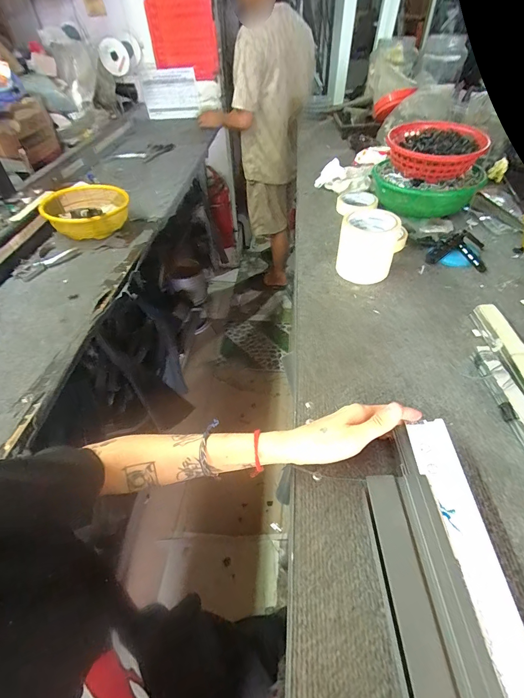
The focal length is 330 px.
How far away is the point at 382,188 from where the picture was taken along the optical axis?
72.8 cm

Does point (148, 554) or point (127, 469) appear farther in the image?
point (148, 554)

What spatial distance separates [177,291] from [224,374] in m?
0.525

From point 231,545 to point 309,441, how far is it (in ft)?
3.704

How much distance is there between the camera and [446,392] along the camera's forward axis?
419mm

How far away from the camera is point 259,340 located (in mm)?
1979

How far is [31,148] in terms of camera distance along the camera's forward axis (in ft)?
3.457

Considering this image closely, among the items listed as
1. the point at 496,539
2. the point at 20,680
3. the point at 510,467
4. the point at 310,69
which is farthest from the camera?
the point at 310,69

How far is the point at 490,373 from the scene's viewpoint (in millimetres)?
416

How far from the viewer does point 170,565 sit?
1.200 meters

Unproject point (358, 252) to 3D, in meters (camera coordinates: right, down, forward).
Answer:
(0.162, -0.161, 0.556)

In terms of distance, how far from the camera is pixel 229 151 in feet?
6.471

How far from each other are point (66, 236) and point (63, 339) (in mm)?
381

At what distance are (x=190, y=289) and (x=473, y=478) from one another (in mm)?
1680

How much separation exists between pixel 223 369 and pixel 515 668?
5.231 feet

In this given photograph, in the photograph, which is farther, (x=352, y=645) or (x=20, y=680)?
(x=352, y=645)

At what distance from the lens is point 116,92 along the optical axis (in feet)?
5.386

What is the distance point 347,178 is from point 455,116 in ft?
1.140

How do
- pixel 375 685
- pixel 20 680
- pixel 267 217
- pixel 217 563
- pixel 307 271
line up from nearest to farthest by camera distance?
pixel 20 680, pixel 375 685, pixel 307 271, pixel 217 563, pixel 267 217

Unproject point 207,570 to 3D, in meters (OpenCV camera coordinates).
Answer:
(-0.192, 0.785, 1.179)

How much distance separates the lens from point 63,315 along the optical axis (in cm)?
70.9

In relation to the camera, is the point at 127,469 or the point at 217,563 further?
the point at 217,563

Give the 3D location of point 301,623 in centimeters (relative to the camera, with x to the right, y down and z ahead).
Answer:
(3.2, 22.4, 27.0)
